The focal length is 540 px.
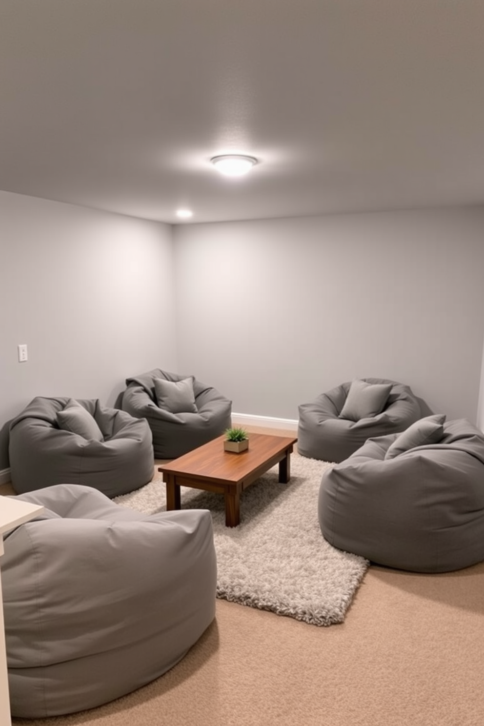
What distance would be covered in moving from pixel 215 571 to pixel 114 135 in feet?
7.21

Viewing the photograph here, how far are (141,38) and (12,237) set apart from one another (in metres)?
3.05

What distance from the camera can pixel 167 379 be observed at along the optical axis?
19.5 feet

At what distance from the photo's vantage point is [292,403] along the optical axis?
19.9ft

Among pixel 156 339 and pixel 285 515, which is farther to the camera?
pixel 156 339

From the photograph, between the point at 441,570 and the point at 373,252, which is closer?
the point at 441,570

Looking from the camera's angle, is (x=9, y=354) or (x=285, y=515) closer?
(x=285, y=515)

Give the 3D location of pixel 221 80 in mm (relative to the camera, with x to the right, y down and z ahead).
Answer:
(-77, -1068, 2029)

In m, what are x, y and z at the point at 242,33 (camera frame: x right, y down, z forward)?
(0.00, -1.02, 1.67)

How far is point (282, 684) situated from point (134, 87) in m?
2.43

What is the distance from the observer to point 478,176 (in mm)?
3730

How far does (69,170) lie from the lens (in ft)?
11.5

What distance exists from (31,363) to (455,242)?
13.3 feet

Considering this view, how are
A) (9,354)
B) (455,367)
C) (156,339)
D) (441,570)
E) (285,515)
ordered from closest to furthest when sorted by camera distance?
(441,570)
(285,515)
(9,354)
(455,367)
(156,339)

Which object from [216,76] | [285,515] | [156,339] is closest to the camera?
[216,76]

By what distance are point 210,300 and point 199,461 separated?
292 centimetres

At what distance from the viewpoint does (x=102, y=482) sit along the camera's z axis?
13.1ft

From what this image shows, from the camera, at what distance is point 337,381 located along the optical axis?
5.81 meters

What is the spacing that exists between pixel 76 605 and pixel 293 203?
387cm

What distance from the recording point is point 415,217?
208 inches

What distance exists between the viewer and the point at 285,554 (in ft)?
10.2

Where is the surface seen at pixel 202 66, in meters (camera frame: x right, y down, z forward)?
(-0.14, -1.06, 1.91)

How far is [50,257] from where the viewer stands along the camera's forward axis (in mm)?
4727
